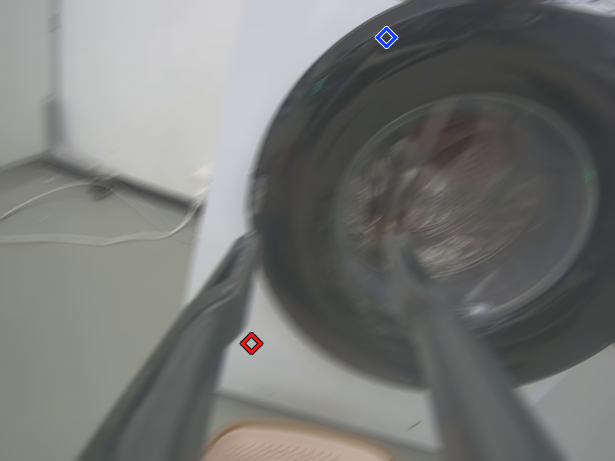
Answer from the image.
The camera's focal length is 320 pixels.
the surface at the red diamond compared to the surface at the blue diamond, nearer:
the surface at the blue diamond
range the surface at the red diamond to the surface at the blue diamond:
18.7 inches
